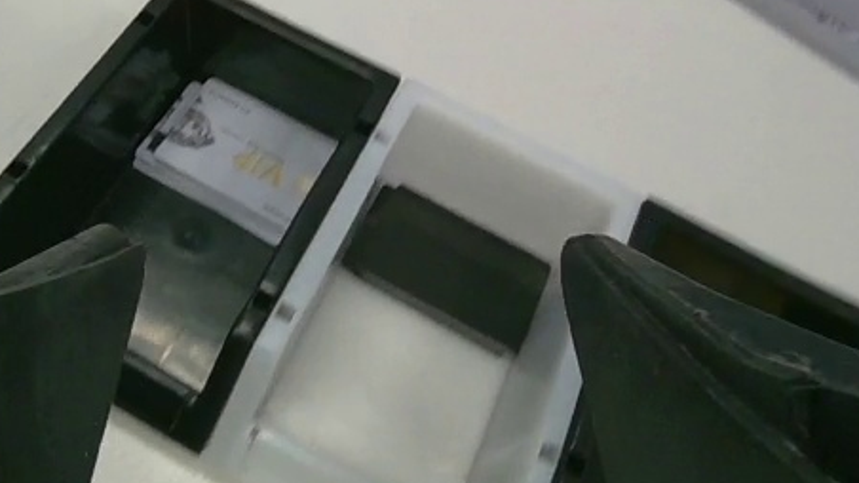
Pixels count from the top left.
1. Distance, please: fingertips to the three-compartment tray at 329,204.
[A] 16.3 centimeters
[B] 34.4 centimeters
A
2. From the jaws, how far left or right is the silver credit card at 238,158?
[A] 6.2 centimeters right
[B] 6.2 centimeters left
B
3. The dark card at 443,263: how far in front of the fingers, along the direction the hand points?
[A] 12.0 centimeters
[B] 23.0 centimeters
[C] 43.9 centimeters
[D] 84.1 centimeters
A
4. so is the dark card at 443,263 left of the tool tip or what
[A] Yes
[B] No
B
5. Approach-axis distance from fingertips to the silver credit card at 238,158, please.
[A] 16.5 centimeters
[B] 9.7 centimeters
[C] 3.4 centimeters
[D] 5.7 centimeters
A
